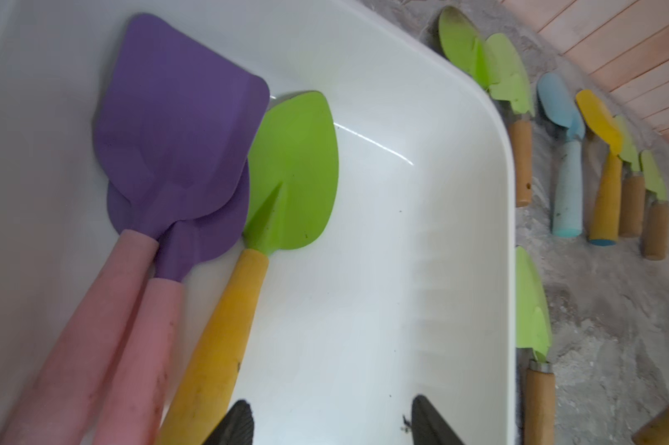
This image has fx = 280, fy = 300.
How far should the hand move laterally to line up with the green shovel located at column 289, row 170? Use cm.
left: 3
Before grasping, in my camera's picture, do I need to go up or down to point straight at the green shovel located at column 289, row 170?
up
Tell me the distance between the camera and the green shovel located at column 289, row 170. Use cm.
18
